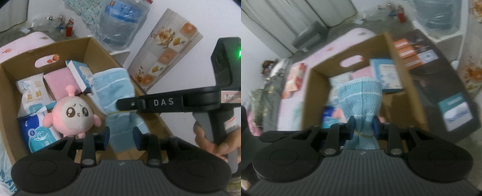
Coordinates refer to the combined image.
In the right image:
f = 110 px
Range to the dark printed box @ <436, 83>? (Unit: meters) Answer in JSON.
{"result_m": 0.327}
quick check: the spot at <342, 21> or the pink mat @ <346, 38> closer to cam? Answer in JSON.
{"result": "pink mat @ <346, 38>"}
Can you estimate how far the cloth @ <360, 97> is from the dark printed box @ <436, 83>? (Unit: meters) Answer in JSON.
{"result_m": 0.327}
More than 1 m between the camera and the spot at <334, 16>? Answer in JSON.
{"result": true}
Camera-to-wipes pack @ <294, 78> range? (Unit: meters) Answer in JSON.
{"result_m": 0.557}
